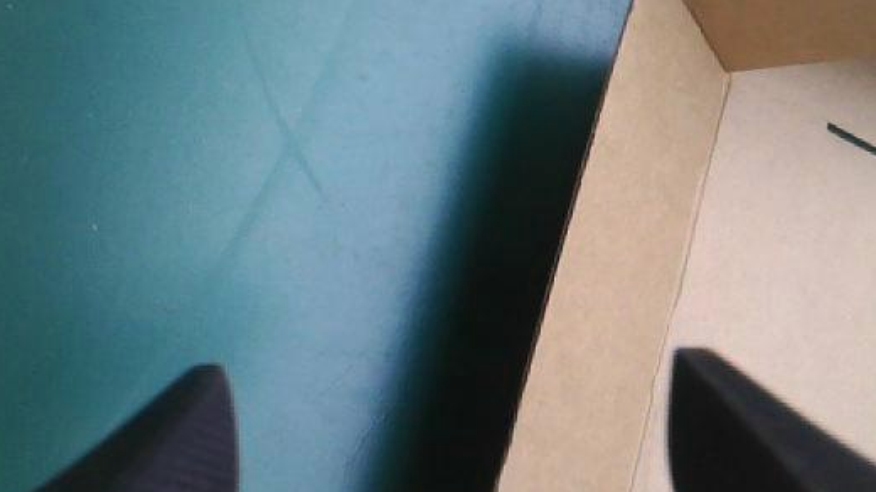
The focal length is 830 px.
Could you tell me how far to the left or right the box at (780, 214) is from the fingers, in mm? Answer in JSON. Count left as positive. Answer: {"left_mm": -145}
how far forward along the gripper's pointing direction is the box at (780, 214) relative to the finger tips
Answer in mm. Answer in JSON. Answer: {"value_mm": 231}
